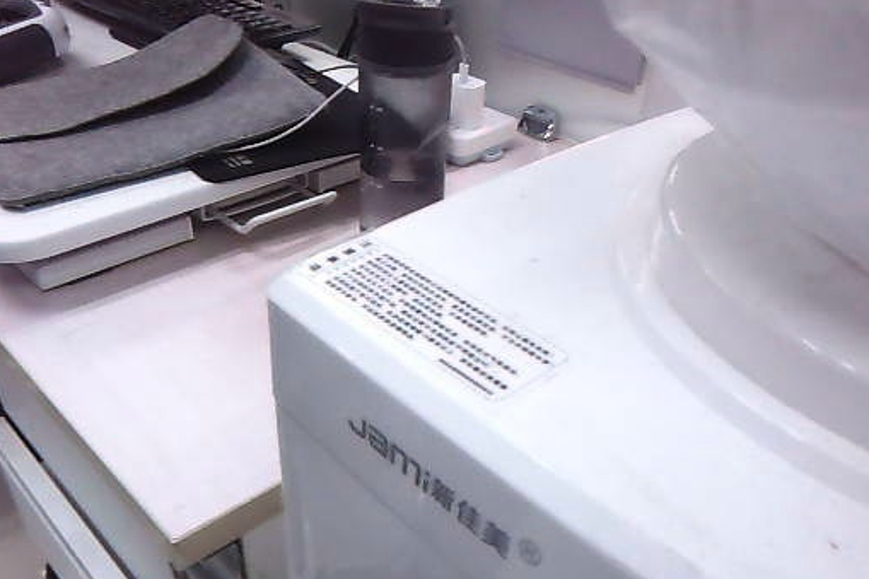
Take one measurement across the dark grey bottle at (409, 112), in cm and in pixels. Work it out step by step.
Physical span ≈ 6.3 cm
Edge pixels: (364, 113), (448, 112)
Apparent span = √((448 - 364)² + (113 - 112)²) = 84 px
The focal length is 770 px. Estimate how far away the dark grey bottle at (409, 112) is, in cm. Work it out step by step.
Depth = focal length × physical span / apparent span = 770 × 6.3 / 84 = 57.8 cm
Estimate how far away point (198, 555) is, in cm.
42.5
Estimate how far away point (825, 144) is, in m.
0.14
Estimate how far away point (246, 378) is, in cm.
51.6
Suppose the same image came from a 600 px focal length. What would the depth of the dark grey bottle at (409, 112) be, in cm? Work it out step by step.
Depth = focal length × physical span / apparent span = 600 × 6.3 / 84 = 45.0 cm
